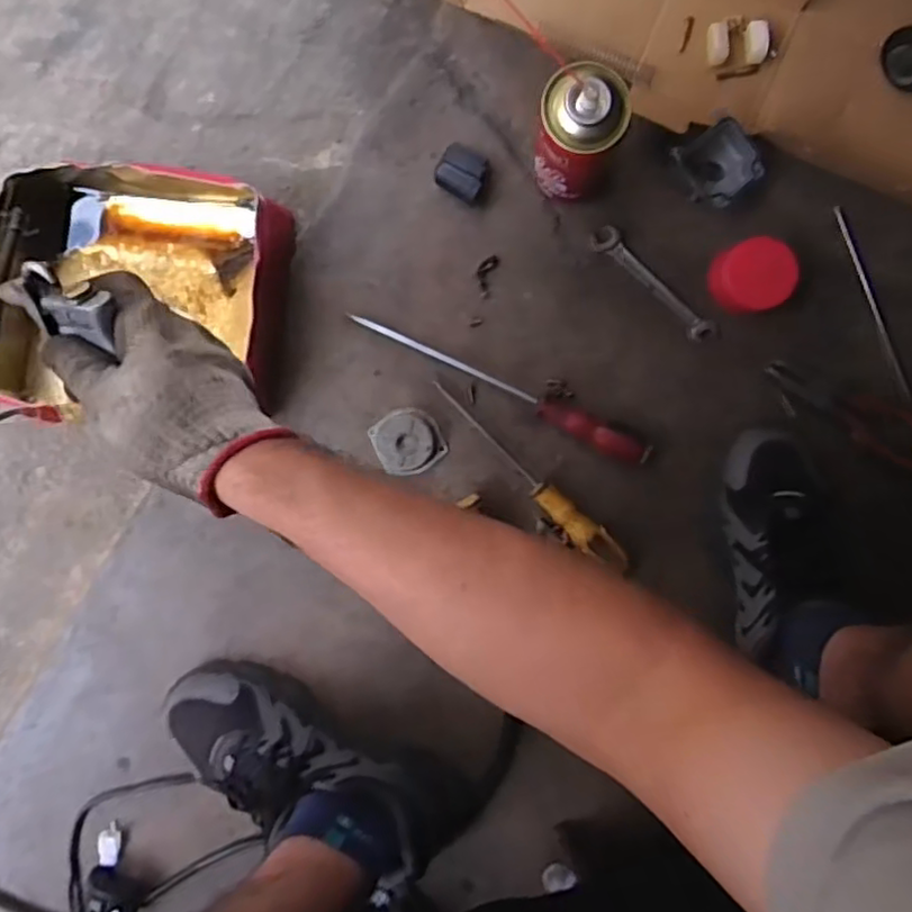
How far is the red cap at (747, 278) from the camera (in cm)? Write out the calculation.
Edges: (706, 274), (800, 274)
True size across the line of sight ~ 8.4 cm
Size in pixels = 800 - 706 = 94 px
Focal length ~ 700 px
Distance from the camera = focal length * true size / size in pixels = 700 * 8.4 / 94 = 62.6 cm
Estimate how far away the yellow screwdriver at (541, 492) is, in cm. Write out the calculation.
Edges: (435, 387), (627, 559)
True size across the line of sight ~ 23.9 cm
Size in pixels = sqrt((627 - 435)**2 + (559 - 387)**2) = 258 px
Distance from the camera = focal length * true size / size in pixels = 700 * 23.9 / 258 = 64.8 cm
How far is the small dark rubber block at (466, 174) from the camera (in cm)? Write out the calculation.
Edges: (439, 159), (488, 189)
True size across the line of sight ~ 5.2 cm
Size in pixels = sqrt((488 - 439)**2 + (189 - 159)**2) = 57 px
Distance from the camera = focal length * true size / size in pixels = 700 * 5.2 / 57 = 63.9 cm
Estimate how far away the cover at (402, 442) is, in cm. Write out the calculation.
Edges: (376, 457), (438, 426)
True size across the line of sight ~ 6.4 cm
Size in pixels = sqrt((438 - 376)**2 + (457 - 426)**2) = 69 px
Distance from the camera = focal length * true size / size in pixels = 700 * 6.4 / 69 = 64.9 cm
